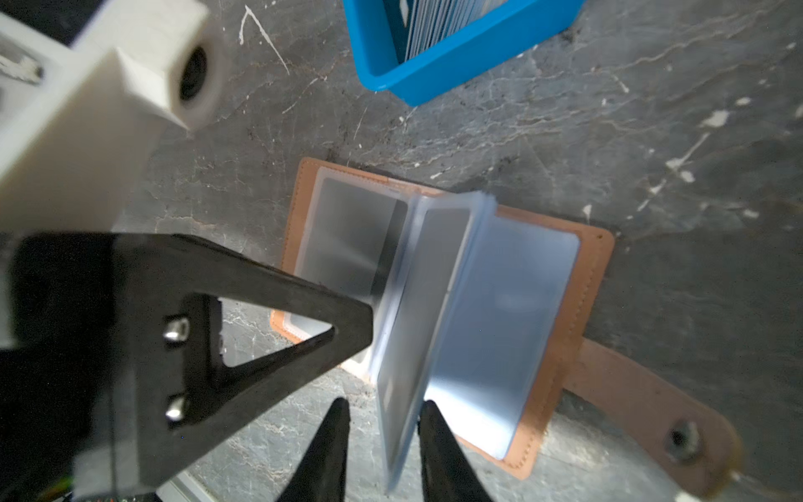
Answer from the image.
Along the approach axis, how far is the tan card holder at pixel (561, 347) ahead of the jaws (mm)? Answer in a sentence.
In the gripper's forward direction, the gap from the tips to the tan card holder at pixel (561, 347) measures 23 mm.

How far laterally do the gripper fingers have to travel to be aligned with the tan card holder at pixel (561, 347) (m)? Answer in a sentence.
Seen from the wrist camera, the tan card holder at pixel (561, 347) is offset from the fingertips by 0.073 m to the right.

